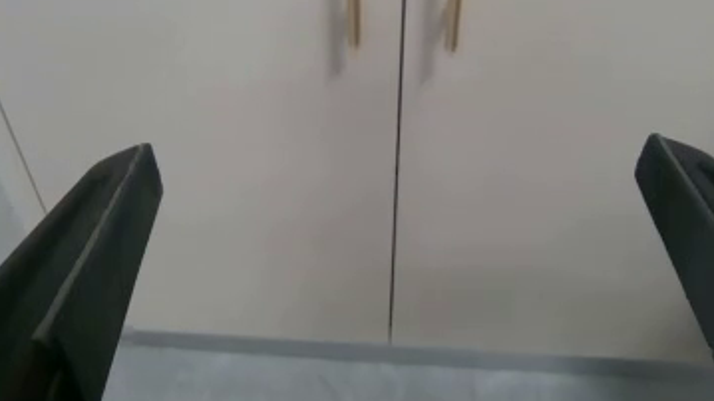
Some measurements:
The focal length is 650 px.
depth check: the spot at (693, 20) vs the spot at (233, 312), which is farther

The spot at (233, 312) is more distant.

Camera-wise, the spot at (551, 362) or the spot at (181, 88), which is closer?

It's the spot at (181, 88).

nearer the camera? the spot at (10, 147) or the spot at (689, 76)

The spot at (689, 76), I think.

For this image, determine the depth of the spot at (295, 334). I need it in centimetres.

Around 84.5 cm.

